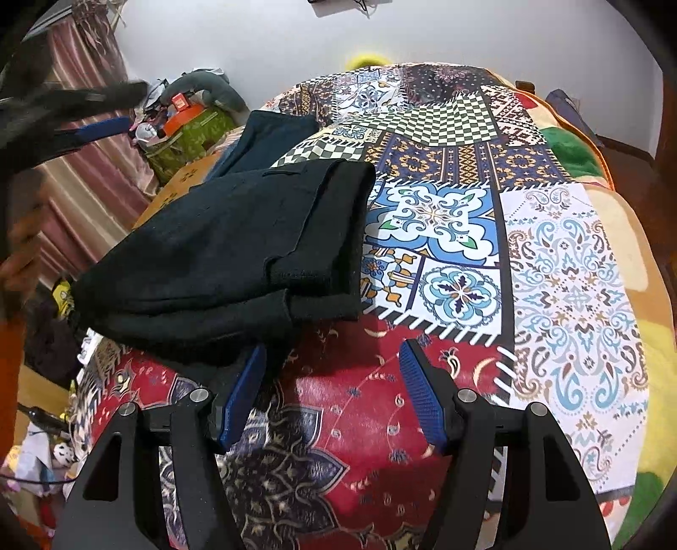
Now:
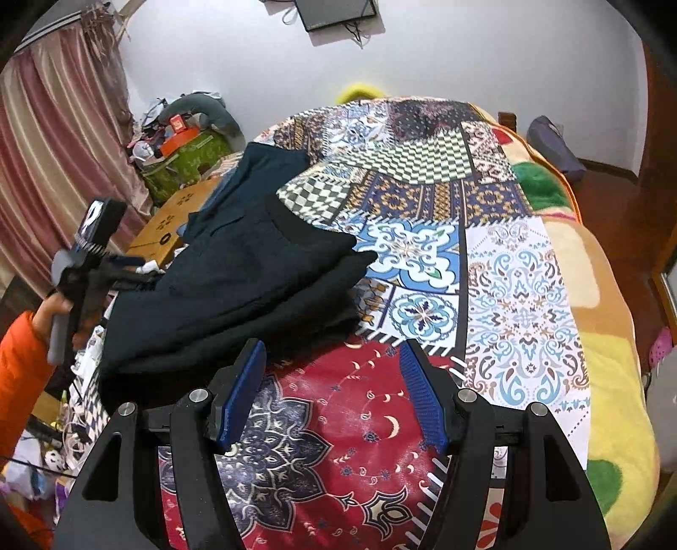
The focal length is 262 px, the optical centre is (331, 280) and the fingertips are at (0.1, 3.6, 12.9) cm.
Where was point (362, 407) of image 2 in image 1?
[388, 417]
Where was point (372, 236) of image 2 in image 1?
[392, 200]
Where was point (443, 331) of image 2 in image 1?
[486, 314]
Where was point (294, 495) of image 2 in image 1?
[298, 530]
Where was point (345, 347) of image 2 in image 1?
[366, 336]
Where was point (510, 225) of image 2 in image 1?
[549, 190]
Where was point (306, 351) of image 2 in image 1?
[316, 343]
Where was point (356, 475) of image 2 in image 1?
[378, 504]
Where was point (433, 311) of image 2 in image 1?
[471, 288]
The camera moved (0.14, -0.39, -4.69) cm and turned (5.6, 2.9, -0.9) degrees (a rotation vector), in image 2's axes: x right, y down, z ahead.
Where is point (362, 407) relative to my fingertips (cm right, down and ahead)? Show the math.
Match in image 1: (388, 417)
Lens distortion: significant, but it mostly cancels in the depth
Without the rotation = (388, 417) rotated by (-5.6, -2.9, 0.9) degrees = (375, 451)
Parallax in y = 451 - 407 = 44 px
Pixels from centre = 451 - 280 = 171 px
Depth = (focal length · move down - pixels from centre · move ahead) / parallax = (262 · (-0.39) - 171 · (-4.69)) / 44 = (-102.18 - (-801.99)) / 44 = 699.81 / 44 = 15.9 cm
Right of the camera ≈ 2.1 cm
Down from the camera ≈ 8.4 cm
Offset = (right, down, depth) - fingertips = (2.1, 8.4, 15.9) - (0.1, 3.6, 12.9) = (2.0, 4.8, 3.0) cm
Between the fingers? no
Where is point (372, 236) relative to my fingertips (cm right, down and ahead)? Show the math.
Match in image 1: (392, 200)
Lens distortion: small
Without the rotation = (392, 200) rotated by (-5.6, -2.9, 0.9) degrees = (378, 229)
Parallax in y = 229 - 236 = -7 px, too small to triangulate
Depth ≈ 31.8 cm
Right of the camera ≈ 5.1 cm
Down from the camera ≈ -5.5 cm
Offset = (right, down, depth) - fingertips = (5.1, -5.5, 31.8) - (0.1, 3.6, 12.9) = (5.0, -9.1, 18.9) cm
Between the fingers? no
